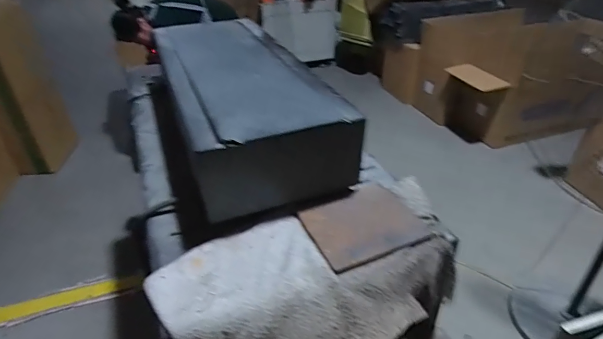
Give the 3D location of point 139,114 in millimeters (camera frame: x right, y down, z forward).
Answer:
(-478, -162, 1158)

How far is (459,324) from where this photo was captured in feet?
5.79

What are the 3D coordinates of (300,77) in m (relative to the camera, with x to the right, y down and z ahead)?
(-0.003, -0.211, 0.899)

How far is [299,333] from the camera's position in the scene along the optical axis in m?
0.63

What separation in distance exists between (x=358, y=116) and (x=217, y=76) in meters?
0.36

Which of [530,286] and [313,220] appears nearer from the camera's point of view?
[313,220]

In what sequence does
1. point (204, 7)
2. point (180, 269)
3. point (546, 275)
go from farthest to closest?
point (204, 7) → point (546, 275) → point (180, 269)

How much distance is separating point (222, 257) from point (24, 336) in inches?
53.07

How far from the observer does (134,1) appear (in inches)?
93.85

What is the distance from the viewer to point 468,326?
5.774ft

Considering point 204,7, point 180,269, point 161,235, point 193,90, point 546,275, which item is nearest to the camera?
point 180,269

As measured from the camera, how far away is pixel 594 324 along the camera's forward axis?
88.6cm

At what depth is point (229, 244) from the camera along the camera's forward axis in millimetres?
727

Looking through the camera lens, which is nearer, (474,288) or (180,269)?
(180,269)

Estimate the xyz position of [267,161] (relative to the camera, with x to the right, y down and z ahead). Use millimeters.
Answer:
(-64, -15, 737)

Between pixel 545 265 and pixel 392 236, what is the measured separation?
1.44m

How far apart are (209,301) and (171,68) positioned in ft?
2.05

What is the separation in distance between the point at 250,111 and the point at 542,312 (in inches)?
62.37

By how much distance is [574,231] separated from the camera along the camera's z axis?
1.66 meters

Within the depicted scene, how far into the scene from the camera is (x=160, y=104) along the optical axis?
113.1 cm

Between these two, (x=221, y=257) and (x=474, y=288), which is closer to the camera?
(x=221, y=257)

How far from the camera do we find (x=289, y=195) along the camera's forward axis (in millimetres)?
794

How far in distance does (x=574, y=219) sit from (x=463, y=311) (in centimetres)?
61.6
